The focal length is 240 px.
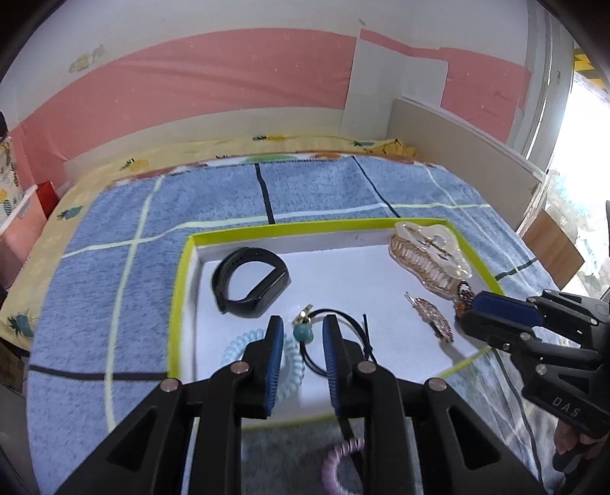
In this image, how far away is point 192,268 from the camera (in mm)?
177

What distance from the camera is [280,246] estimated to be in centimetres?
21.1

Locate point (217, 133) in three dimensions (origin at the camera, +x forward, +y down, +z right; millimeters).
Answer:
(1042, -675, -445)

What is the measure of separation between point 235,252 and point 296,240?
5.6 cm

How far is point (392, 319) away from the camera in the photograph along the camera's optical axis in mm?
179

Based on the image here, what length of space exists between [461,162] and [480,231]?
0.747 m

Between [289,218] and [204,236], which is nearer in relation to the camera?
[204,236]

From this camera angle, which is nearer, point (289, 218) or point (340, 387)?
point (340, 387)

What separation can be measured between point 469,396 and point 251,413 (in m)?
0.176

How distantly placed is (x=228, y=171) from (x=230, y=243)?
0.180 meters

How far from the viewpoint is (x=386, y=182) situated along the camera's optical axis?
343 mm

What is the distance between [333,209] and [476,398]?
0.256 meters

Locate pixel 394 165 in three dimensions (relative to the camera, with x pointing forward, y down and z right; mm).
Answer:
(386, -179, 173)

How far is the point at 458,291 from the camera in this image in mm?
183

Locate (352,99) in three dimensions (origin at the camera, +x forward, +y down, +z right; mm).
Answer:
(1052, -898, 280)

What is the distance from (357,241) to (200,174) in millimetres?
248

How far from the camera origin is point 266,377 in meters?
0.076

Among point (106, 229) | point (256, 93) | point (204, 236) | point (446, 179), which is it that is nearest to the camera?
point (204, 236)

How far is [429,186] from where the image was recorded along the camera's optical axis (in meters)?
0.364

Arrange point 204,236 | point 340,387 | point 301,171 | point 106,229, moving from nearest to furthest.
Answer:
point 340,387 < point 204,236 < point 106,229 < point 301,171

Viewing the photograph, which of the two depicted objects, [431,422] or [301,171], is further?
[301,171]

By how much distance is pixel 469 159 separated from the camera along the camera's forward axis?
29.05 inches

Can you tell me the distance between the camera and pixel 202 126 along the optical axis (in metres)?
0.986
